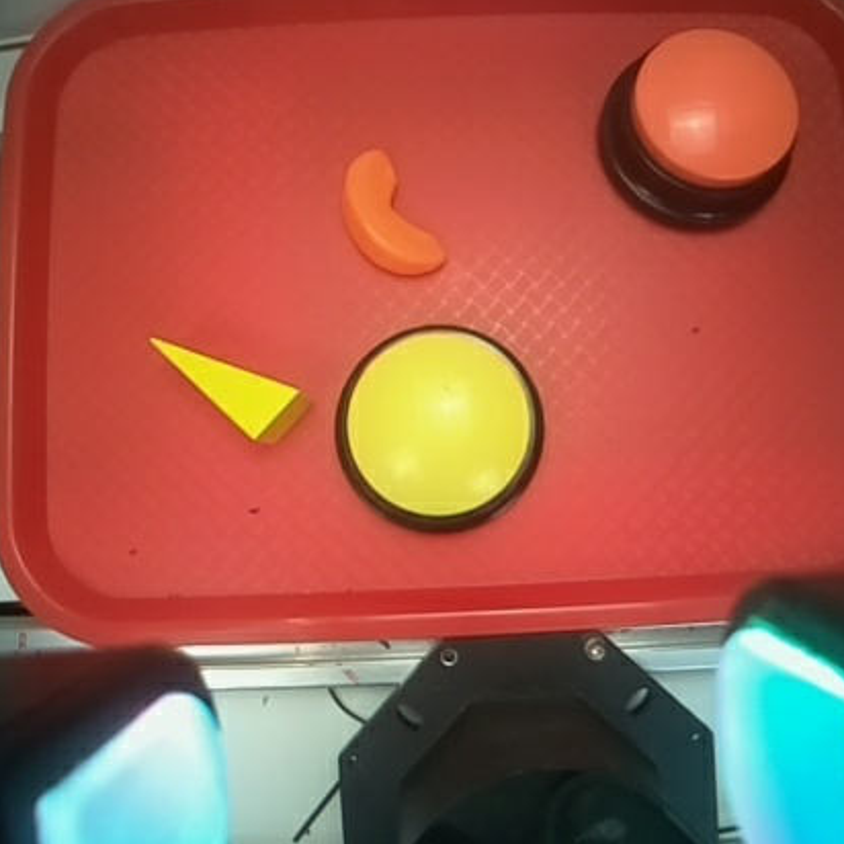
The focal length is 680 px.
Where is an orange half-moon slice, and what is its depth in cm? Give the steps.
Pixel: (388, 216)
Edge pixels: (351, 165), (415, 274)
Size in the image = sqrt((415 - 351)**2 + (274 - 165)**2) = 126 px
Physical size ~ 5.4 cm
Depth = focal length * physical size / size in the image = 680 * 5.4 / 126 = 29.1 cm
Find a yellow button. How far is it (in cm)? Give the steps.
Pixel: (441, 429)
Edge pixels: (367, 355), (512, 500)
Size in the image = sqrt((512 - 367)**2 + (500 - 355)**2) = 205 px
Physical size ~ 8.0 cm
Depth = focal length * physical size / size in the image = 680 * 8.0 / 205 = 26.5 cm
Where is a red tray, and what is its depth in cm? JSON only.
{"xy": [709, 478], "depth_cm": 29.3}
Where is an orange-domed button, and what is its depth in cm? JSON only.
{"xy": [705, 121], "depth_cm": 26.6}
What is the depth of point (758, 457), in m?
0.294
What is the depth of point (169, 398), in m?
0.293
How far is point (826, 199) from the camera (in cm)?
30.5
